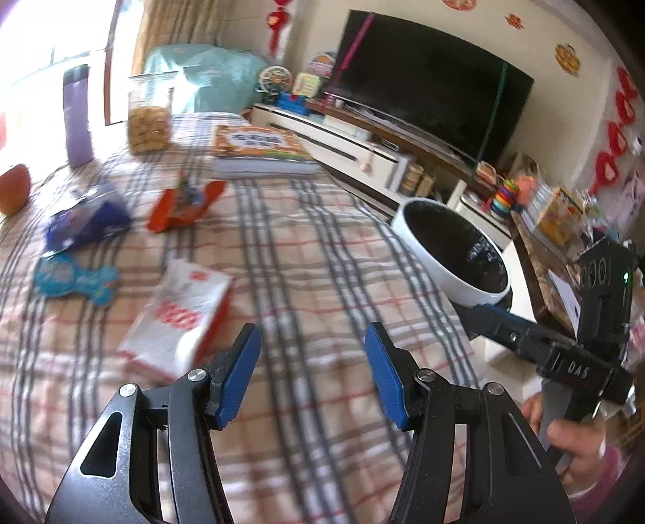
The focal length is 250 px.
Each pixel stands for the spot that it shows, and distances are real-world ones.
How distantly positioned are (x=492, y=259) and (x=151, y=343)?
447 mm

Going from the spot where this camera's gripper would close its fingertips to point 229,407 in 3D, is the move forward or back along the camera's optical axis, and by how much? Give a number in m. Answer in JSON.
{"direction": "back", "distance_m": 0.060}

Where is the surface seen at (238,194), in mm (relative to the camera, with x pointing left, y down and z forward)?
(84, -83, 276)

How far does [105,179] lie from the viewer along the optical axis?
0.26 m

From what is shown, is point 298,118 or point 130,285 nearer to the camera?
point 130,285

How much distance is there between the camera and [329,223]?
0.28 meters

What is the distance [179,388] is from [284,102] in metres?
1.90

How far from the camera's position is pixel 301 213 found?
0.915 feet

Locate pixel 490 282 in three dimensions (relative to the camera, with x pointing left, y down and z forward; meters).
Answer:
(-0.287, 0.028, 0.320)

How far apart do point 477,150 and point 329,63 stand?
1202mm

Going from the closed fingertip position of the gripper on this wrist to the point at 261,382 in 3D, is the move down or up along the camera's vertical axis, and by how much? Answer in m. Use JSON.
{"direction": "down", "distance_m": 0.043}

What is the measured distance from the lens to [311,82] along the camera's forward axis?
1419mm

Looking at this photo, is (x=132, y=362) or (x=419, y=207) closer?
(x=132, y=362)

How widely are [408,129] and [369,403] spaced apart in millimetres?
1554

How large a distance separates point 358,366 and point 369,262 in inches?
4.49

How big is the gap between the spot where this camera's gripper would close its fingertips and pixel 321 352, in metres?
0.05

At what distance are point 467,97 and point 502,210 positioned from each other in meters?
0.66

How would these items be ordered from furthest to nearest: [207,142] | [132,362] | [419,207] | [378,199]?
[378,199] → [207,142] → [419,207] → [132,362]

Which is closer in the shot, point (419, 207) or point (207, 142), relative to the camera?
point (419, 207)

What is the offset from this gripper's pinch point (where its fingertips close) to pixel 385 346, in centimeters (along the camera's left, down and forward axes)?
(-3.1, -0.1, -3.5)

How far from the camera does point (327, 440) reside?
130 millimetres

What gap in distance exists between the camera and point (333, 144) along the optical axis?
1.41m

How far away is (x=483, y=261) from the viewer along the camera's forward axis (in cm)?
34.4

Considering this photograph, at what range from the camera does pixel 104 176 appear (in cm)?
26.8

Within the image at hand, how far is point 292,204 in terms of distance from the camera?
289mm

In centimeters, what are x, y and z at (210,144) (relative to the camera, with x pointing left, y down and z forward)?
(18.5, -22.2, 39.5)

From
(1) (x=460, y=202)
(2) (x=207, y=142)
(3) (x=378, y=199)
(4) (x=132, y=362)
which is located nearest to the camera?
(4) (x=132, y=362)
